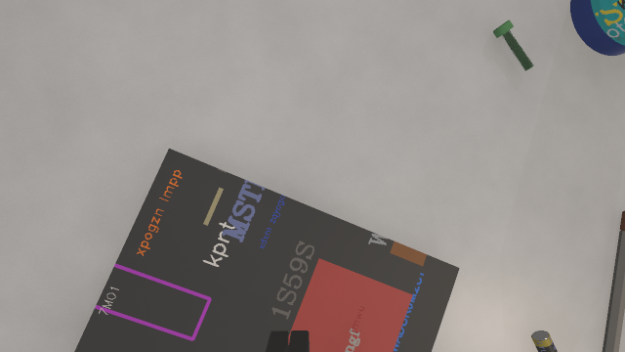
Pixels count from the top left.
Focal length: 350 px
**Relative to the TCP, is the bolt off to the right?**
Yes

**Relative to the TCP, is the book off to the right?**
No

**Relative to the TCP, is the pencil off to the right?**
Yes

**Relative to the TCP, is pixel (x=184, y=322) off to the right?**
No

